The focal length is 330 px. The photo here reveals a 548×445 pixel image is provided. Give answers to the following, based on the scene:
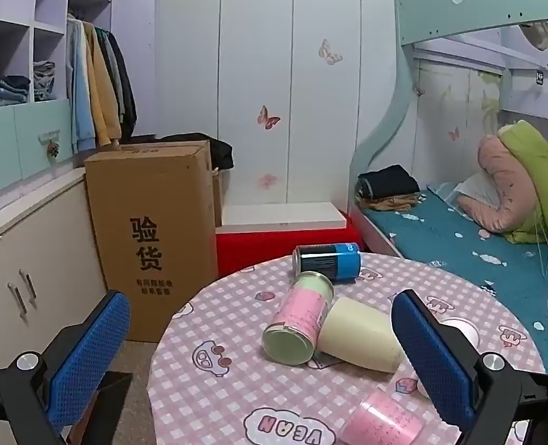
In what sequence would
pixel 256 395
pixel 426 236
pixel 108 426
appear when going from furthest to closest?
pixel 426 236 → pixel 108 426 → pixel 256 395

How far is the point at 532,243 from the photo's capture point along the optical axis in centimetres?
125.2

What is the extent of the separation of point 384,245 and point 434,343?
1458 mm

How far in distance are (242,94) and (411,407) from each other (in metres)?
1.664

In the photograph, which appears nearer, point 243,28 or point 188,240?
point 188,240

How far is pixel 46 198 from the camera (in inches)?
32.33

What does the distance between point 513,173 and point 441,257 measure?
0.640m

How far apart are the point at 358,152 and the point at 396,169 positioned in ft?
0.833

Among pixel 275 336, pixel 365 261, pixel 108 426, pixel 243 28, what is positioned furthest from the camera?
pixel 243 28

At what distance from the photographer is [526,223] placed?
4.084 feet

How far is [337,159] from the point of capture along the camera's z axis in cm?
186.8

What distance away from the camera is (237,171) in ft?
5.988

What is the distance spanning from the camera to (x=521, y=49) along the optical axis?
1.464 meters

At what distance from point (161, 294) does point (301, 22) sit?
1.548 meters

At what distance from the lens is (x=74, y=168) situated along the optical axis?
1.143 m

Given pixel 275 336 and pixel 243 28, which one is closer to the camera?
pixel 275 336

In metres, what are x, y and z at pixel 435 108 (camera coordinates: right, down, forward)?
(1.028, -0.701, 1.787)

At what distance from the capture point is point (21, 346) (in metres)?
0.619

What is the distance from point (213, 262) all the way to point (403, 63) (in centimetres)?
152.7

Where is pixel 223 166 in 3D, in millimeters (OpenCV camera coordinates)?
(-256, -284, 1641)

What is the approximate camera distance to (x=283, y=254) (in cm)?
160.7

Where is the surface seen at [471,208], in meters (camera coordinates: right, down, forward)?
(1.081, -0.061, 1.553)

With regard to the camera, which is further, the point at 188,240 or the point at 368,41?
the point at 368,41
